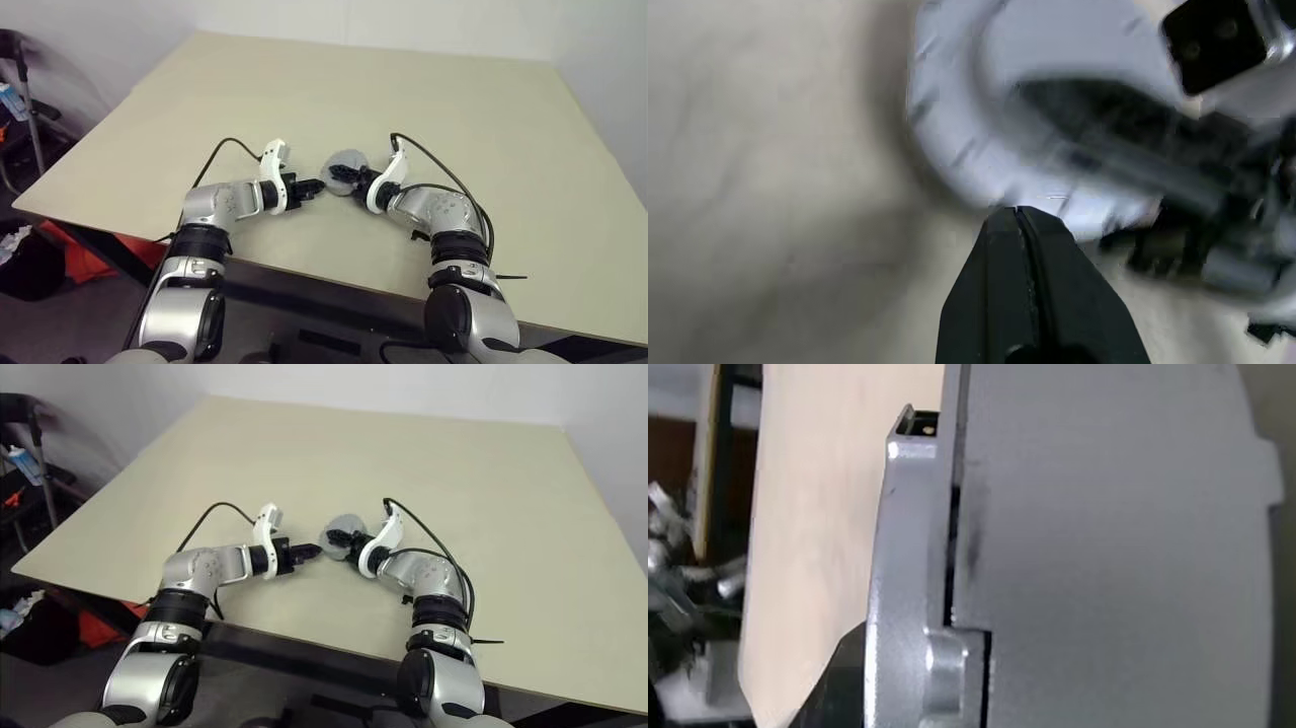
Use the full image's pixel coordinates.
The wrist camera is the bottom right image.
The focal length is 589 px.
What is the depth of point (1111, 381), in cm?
6.2
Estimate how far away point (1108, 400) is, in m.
0.061
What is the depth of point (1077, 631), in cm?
5.5
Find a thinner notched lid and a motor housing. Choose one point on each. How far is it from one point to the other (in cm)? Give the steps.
Thinner notched lid: pixel (913, 572), depth ≈ 6.2 cm
Motor housing: pixel (1108, 572), depth ≈ 5.6 cm
Difference in the image plane ≈ 1.9 cm
Depth difference = 6.2 − 5.6 = 0.6 cm
Straight-line distance = √(difference in the image plane² + depth difference²) = √(1.9² + 0.6²) = 2.0 cm
